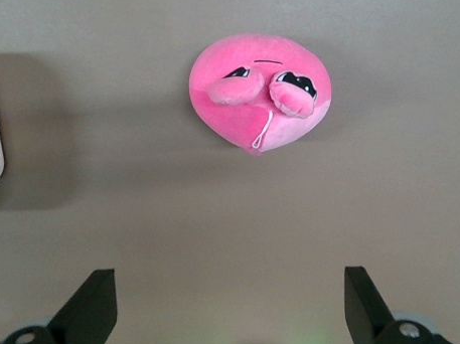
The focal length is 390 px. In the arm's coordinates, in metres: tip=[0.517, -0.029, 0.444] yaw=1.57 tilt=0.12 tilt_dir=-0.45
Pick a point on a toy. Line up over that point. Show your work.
Toy: at (260, 92)
Where the gripper would land: (257, 127)
Offset right in the picture ≈ 0.005 m
Offset up in the picture ≈ 0.043 m
Picture right, in the arm's axes = (cos(yaw), sin(yaw)) = (cos(1.57), sin(1.57)) = (0.001, 1.000)
Picture up, in the arm's axes = (-sin(yaw), cos(yaw)) = (-1.000, 0.001)
Move = offset right × picture right + offset up × picture up = 0.005 × (0.001, 1.000) + 0.043 × (-1.000, 0.001) = (-0.043, 0.005) m
New position = tip + move = (0.517, -0.029) + (-0.043, 0.005) = (0.474, -0.024) m
Distance to move = √((-0.043)² + 0.005²) = 0.043 m
Lined up before the move (within 0.02 m)? 0.043 ≥ 0.02, so no
